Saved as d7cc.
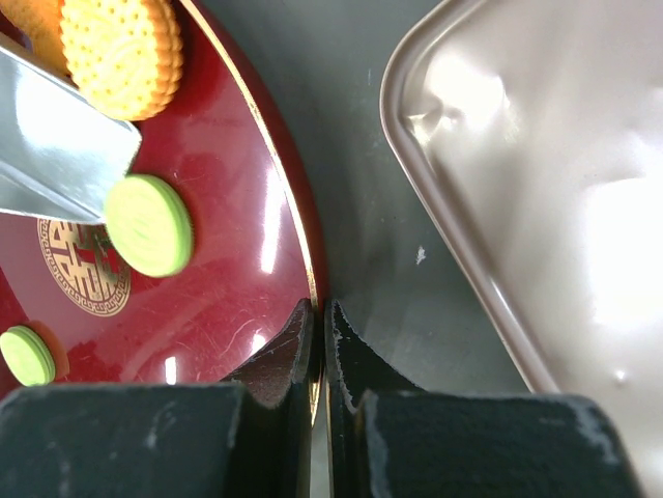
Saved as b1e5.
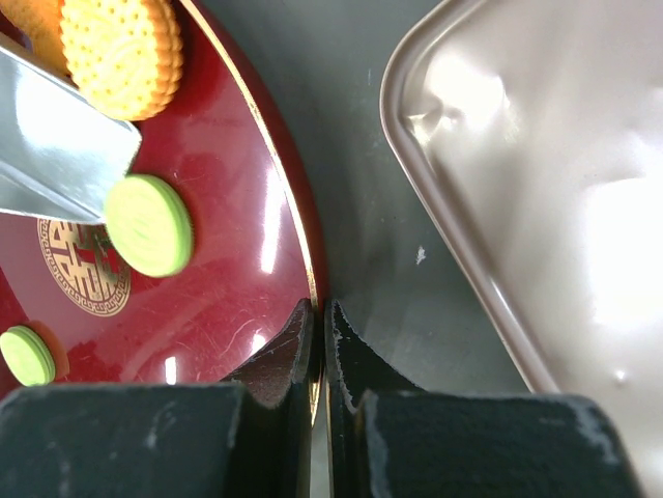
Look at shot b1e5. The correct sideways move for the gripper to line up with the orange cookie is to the left.
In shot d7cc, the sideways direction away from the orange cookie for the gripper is right.
